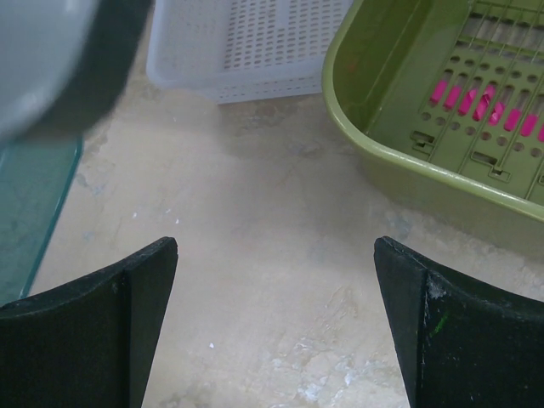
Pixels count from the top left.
### Must the end effector translate rightward to align with the olive green plastic basket near x=433, y=82? (Y/N)
Y

### Tell me whether the jaws would still fall short of the olive green plastic basket near x=433, y=82 once pushed 400 millimetres along their axis. (Y/N)
N

